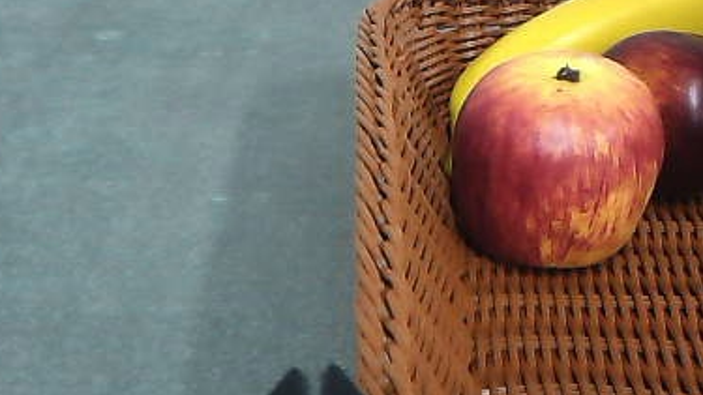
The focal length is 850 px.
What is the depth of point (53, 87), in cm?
47.4
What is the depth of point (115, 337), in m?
0.304
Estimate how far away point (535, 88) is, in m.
0.281
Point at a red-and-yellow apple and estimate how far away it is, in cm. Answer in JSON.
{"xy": [557, 139], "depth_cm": 27.0}
